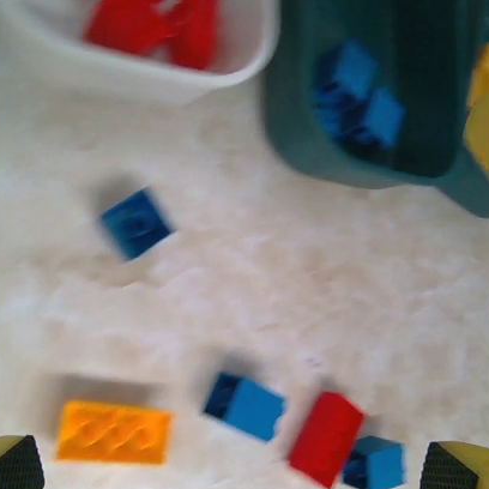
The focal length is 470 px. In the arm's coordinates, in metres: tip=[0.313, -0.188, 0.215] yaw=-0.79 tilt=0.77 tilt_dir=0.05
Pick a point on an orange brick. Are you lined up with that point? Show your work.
Orange brick: at (114, 432)
Spot straight below the gripper: (38, 378)
Offset right in the picture: about 0.039 m
Offset up in the picture: about -0.030 m
Picture right, in the arm's axes = (cos(yaw), sin(yaw)) = (cos(-0.79), sin(-0.79)) = (0.704, -0.710)
Picture up, in the arm's axes = (-sin(yaw), cos(yaw)) = (0.710, 0.704)
Move = offset right * picture right + offset up * picture up = 0.039 * (0.704, -0.710) + (-0.030) * (0.710, 0.704) = (0.006, -0.049) m
Target = tip + move = (0.313, -0.188) + (0.006, -0.049) = (0.319, -0.237) m
Length of the move = sqrt(0.006^2 + (-0.049)^2) = 0.049 m
Lined up (within 0.02 m)? 0.049 >= 0.02, so no
